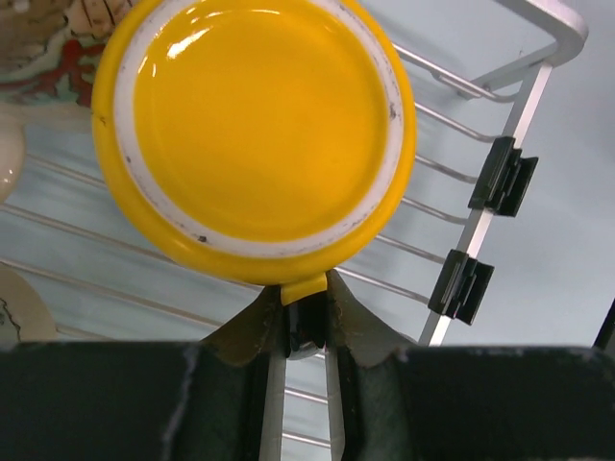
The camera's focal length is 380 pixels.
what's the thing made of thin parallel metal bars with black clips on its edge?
a wire dish rack
Give me the direct distance from the dish rack located at (437, 245) to the yellow cup located at (255, 125). Measure in mm. Reply in plain English.
The distance is about 191 millimetres.
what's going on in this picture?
a black gripper is holding a round yellow piece of crockery with a worn white ring above a wire rack, with some patterned crockery at the left.
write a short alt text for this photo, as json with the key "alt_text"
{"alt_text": "a dark gripper holding a round yellow piece of crockery over a wire dish rack"}
